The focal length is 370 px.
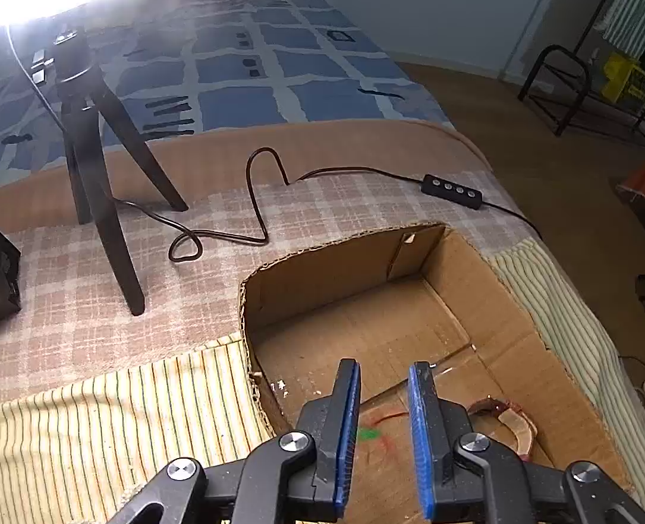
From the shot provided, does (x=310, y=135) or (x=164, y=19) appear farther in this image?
(x=164, y=19)

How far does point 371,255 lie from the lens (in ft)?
0.86

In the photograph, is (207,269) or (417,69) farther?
(417,69)

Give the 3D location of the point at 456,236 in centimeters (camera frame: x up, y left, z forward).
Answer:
(2.0, -10.0, 26.3)

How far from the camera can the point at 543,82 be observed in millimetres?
1748

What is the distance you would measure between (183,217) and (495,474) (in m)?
0.32

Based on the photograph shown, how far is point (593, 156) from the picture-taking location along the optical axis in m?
1.38

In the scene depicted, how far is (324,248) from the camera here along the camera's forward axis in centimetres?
23.3

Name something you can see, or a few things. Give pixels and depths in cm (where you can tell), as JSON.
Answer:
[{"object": "black tripod", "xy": [101, 189], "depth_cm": 21.3}, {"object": "yellow striped cloth", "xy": [84, 438]}, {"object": "pink checked cloth", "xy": [206, 264], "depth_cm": 29.6}]

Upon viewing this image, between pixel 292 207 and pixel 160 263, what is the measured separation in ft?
0.44

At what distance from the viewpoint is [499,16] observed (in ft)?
4.58

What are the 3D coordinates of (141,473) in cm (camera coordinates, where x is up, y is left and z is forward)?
(-13.1, 12.3, 18.6)

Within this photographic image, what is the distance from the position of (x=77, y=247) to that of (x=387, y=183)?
12.74 inches

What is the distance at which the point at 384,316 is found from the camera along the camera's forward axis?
27.7 centimetres

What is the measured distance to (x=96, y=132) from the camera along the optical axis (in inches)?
7.69

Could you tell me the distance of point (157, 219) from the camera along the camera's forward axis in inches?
12.54

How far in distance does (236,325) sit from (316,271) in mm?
76

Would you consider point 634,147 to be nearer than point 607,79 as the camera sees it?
No
